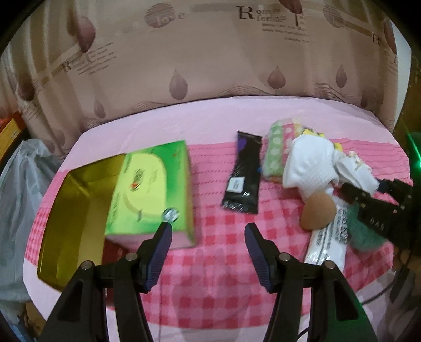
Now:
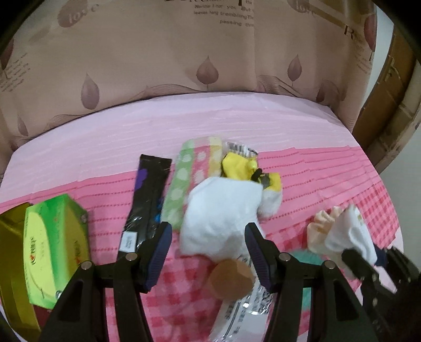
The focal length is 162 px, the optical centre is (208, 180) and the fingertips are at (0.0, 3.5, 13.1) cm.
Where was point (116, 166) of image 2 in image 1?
[214, 138]
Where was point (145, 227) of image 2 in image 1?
[250, 174]
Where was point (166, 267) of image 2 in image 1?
[266, 207]
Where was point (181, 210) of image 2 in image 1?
[280, 160]
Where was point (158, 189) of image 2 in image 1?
[255, 153]
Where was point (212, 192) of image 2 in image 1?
[307, 141]
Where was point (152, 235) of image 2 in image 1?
[256, 180]
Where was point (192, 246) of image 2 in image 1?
[295, 177]
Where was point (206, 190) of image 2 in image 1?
[304, 138]
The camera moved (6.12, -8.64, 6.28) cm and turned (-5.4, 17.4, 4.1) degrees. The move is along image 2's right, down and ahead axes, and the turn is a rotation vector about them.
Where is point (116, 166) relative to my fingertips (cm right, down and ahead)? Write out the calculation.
Same point in image 1: (214, 138)
Lens distortion: large, but it mostly cancels out here
Corrected for the turn = (214, 138) rotated by (5.4, -17.4, -4.1) degrees = (159, 121)
Parallax in y = 121 - 166 = -45 px
Pixels from centre = 121 - 180 = -59 px
Depth = (focal length × move down - pixels from centre × move ahead) / parallax = (162 × (-8.64) - (-59) × 6.28) / (-45) = (-1399.68 - (-370.52)) / (-45) = -1029.16 / (-45) = 22.9 cm
Right of the camera ≈ -14.5 cm
Down from the camera ≈ -2.3 cm
Offset = (right, down, depth) - fingertips = (-14.5, -2.3, 22.9) - (0.0, 3.5, 13.1) = (-14.5, -5.8, 9.8) cm
Is that point where the fingertips would close? no
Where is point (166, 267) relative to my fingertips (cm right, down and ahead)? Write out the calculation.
Same point in image 1: (266, 207)
Lens distortion: too large to triangulate
Estimated depth ≈ 15.9 cm
Right of the camera ≈ -4.7 cm
Down from the camera ≈ 9.8 cm
Offset = (right, down, depth) - fingertips = (-4.7, 9.8, 15.9) - (0.0, 3.5, 13.1) = (-4.7, 6.3, 2.8) cm
Is that point where the fingertips would close? no
